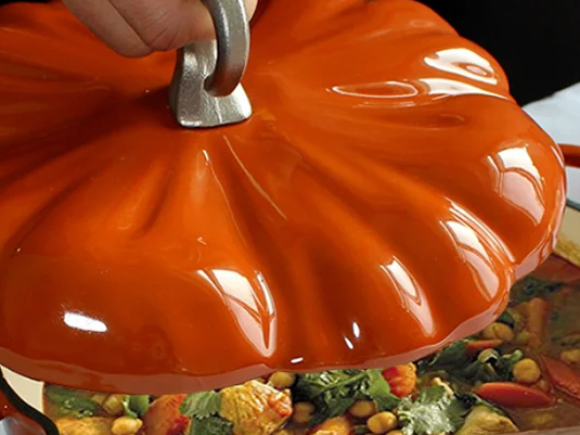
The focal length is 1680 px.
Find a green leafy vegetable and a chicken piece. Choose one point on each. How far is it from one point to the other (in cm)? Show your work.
Green leafy vegetable: at (343, 391), depth ~ 69.0 cm
Chicken piece: at (255, 410), depth ~ 68.2 cm
Gap in the image plane ~ 3.7 cm
Depth gap = 69.0 - 68.2 = 0.8 cm
Distance = sqrt(gap in the image plane**2 + depth gap**2) = sqrt(3.7**2 + 0.8**2) = 3.8 cm
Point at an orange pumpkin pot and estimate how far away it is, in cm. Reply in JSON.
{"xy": [246, 288], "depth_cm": 58.0}
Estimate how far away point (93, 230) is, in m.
0.587
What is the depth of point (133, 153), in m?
0.611
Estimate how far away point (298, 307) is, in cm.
58.7
